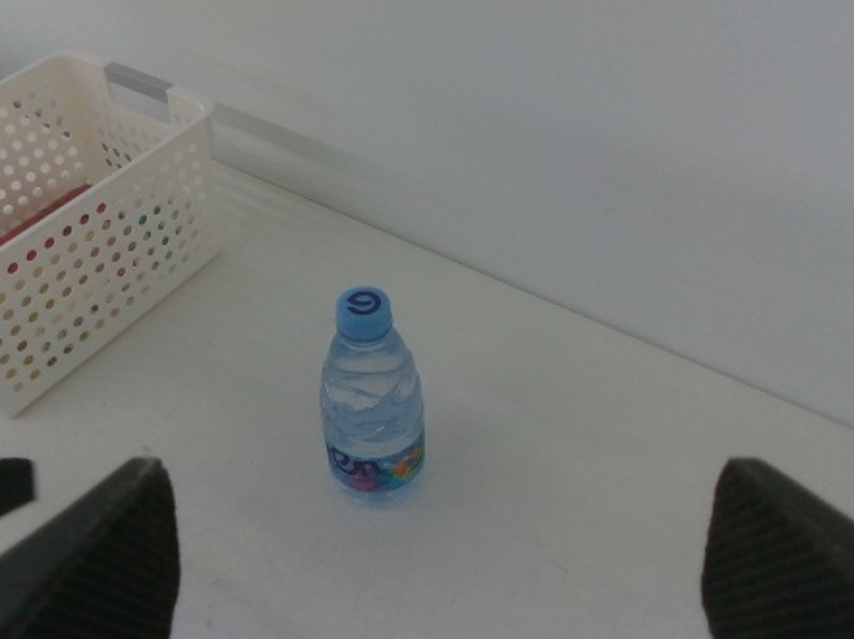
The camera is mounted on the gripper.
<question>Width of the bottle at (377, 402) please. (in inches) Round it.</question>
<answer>2</answer>
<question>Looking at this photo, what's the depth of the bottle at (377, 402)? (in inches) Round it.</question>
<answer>20</answer>
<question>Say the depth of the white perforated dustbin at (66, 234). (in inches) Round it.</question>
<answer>24</answer>
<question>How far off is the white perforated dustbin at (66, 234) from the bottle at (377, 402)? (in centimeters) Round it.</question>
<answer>26</answer>
